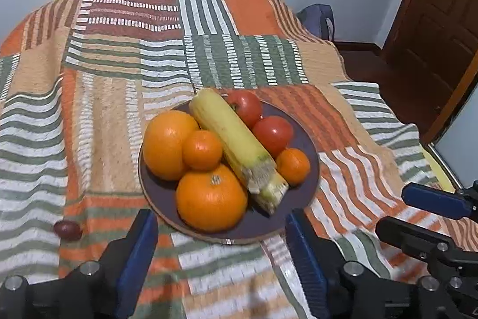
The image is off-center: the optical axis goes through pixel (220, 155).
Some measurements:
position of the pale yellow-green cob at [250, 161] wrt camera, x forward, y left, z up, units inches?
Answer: (8.7, -0.9, -0.5)
